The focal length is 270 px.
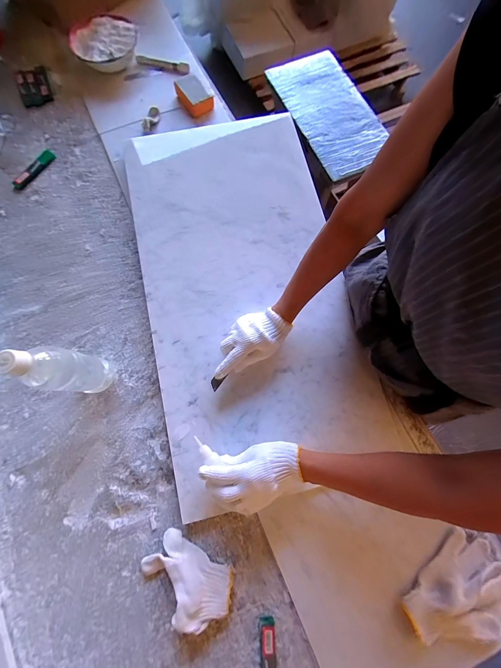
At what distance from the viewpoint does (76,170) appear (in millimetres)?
631

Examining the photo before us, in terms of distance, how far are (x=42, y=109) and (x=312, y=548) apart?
1.128 m

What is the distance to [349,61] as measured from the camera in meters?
1.401

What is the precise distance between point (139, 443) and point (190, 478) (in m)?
0.115

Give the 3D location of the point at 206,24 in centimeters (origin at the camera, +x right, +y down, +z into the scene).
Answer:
(-21.7, -153.5, 132.8)

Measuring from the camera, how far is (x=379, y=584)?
0.437 m

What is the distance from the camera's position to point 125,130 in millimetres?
625

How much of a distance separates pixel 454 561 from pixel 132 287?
760 millimetres

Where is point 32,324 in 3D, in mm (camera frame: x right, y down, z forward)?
(-443, -19, 546)

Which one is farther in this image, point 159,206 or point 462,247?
point 159,206

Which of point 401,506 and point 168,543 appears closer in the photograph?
point 401,506

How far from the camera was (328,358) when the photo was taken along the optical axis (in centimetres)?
51.2

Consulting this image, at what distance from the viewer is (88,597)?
43.6cm

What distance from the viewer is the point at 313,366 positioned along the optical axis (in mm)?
509

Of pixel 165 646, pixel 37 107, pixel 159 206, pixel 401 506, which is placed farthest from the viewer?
pixel 37 107

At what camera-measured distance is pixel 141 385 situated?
516 mm

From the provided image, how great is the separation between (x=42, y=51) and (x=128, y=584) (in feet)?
4.056

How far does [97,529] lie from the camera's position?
459mm

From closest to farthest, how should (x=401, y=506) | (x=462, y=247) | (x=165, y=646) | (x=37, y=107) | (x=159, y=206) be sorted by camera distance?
(x=462, y=247)
(x=401, y=506)
(x=165, y=646)
(x=159, y=206)
(x=37, y=107)

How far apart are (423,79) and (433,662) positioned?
2340mm

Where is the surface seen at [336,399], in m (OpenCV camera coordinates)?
(0.159, 0.122, 0.497)

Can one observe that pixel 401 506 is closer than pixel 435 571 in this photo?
Yes

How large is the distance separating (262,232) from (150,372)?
0.368m
